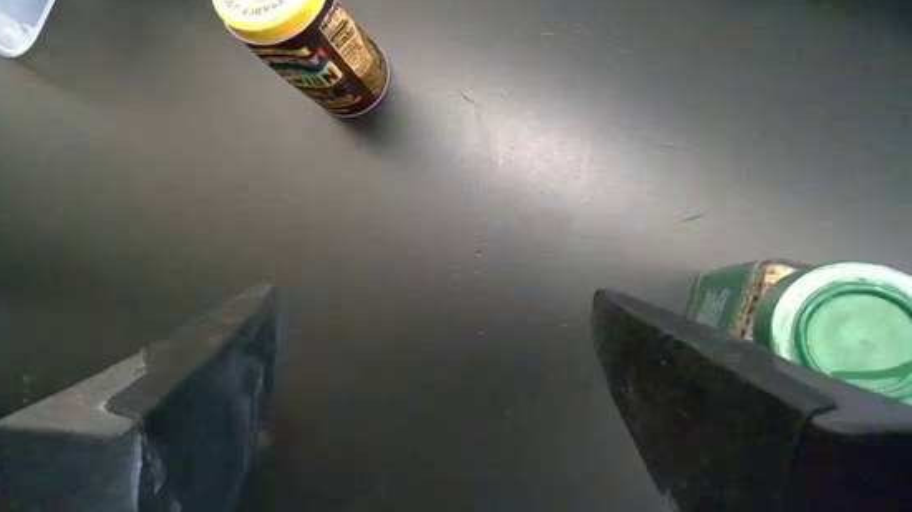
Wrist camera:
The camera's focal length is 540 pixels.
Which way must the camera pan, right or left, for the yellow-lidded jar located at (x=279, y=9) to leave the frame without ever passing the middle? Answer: right
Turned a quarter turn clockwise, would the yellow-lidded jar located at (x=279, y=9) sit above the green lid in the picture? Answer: yes
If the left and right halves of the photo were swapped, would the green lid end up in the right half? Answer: no
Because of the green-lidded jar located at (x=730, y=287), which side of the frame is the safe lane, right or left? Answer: left
